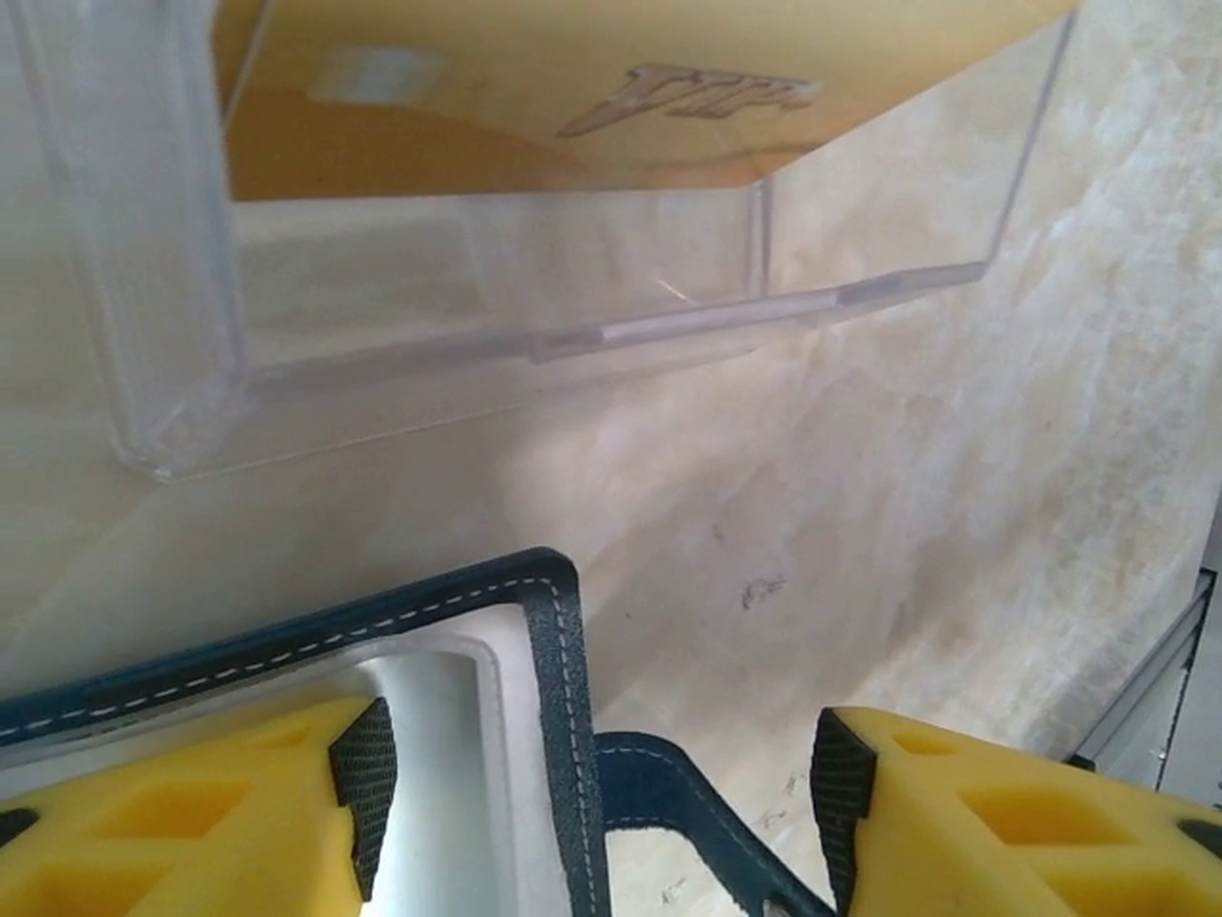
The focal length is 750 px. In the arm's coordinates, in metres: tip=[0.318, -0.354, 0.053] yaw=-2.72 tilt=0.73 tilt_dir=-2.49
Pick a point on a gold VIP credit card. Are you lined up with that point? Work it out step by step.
Gold VIP credit card: pixel (350, 96)
Going straight down, the gripper lands at: (552, 700)
Offset right in the image ≈ -0.023 m
Offset up in the image ≈ 0.072 m
Image right, in the arm's axes = (cos(yaw), sin(yaw)) = (cos(-2.72), sin(-2.72)) = (-0.912, -0.409)
Image up, in the arm's axes = (-sin(yaw), cos(yaw)) = (0.409, -0.912)
Move = offset right · image right + offset up · image up = -0.023 · (-0.912, -0.409) + 0.072 · (0.409, -0.912) = (0.050, -0.056) m
New position = tip + move = (0.318, -0.354) + (0.050, -0.056) = (0.368, -0.410) m
Length of the move = √(0.050² + (-0.056)²) = 0.075 m
Lined up (within 0.02 m)? 0.075 ≥ 0.02, so no
